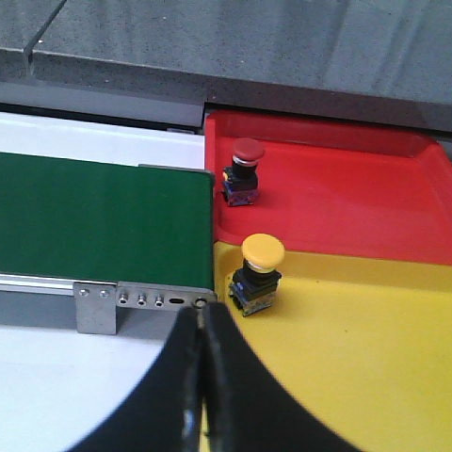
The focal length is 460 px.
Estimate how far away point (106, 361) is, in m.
0.391
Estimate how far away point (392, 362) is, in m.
0.416
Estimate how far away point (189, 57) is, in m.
0.607
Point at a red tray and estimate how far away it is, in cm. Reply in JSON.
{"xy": [347, 188], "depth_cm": 59.3}
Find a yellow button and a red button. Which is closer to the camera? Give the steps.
Yellow button: pixel (262, 249), depth ≈ 39.8 cm
Red button: pixel (250, 150), depth ≈ 50.2 cm
Depths: 39.8 < 50.2
Closer to the camera: yellow button
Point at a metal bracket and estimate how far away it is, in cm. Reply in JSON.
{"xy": [96, 298], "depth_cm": 37.1}
